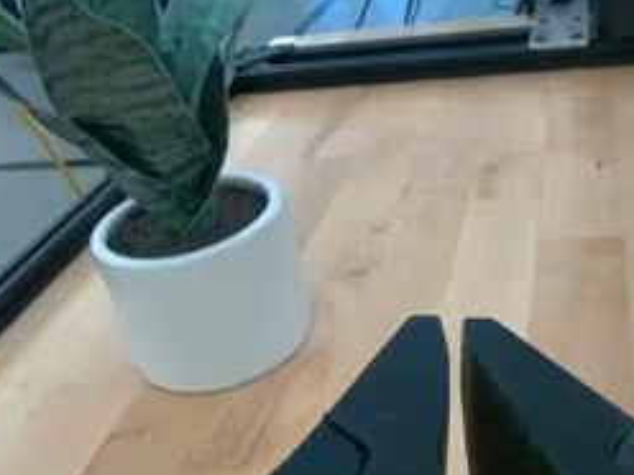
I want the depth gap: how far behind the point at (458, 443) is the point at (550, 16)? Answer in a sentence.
My estimate is 40.4cm.
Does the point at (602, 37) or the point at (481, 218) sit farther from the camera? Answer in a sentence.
The point at (602, 37) is further away.
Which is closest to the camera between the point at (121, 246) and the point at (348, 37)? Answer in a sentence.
The point at (121, 246) is nearer.
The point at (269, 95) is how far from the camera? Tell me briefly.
About 76.9cm.
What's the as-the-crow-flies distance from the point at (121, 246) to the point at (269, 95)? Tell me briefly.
Around 39.4cm, point to point.
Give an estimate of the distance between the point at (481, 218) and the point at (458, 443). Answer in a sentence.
My estimate is 19.0cm.
